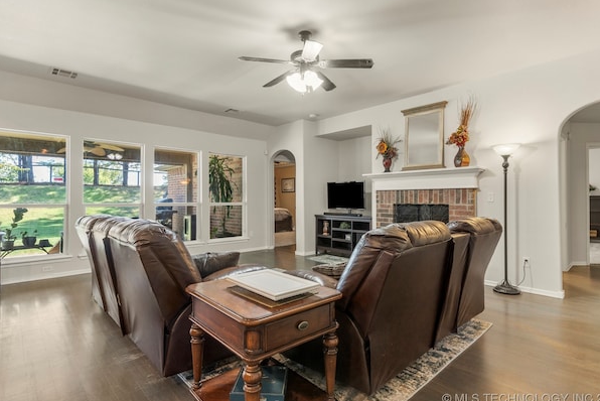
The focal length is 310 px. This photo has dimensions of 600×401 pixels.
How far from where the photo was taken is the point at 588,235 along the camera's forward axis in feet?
17.4

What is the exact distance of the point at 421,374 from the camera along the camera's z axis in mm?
2042

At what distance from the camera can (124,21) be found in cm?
288

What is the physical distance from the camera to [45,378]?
6.78ft

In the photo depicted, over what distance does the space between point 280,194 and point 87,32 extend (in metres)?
8.89

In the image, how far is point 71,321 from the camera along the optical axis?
3.00 m

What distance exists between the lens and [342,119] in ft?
20.0

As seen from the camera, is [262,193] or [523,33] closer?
[523,33]

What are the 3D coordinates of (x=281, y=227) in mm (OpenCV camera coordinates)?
(-538, 774, 9169)

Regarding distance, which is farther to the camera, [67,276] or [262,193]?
[262,193]

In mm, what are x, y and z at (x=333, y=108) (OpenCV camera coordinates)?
(611, -1664, 5648)

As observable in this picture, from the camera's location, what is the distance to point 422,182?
478 centimetres

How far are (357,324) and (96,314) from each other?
2.81m

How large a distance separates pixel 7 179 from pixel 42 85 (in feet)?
4.60

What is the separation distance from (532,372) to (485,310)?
1.22 meters

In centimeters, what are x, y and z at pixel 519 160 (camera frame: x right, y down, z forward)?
(278, -50, 393)

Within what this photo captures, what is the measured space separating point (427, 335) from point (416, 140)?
3.48 meters

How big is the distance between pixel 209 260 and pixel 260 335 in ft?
3.90

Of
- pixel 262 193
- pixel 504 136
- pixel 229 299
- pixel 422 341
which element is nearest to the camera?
pixel 229 299

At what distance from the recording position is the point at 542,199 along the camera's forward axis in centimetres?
377

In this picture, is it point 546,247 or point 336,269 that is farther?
point 546,247

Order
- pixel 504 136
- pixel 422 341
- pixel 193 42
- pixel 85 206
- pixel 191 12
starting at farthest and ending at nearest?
pixel 85 206, pixel 504 136, pixel 193 42, pixel 191 12, pixel 422 341

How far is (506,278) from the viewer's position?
392cm
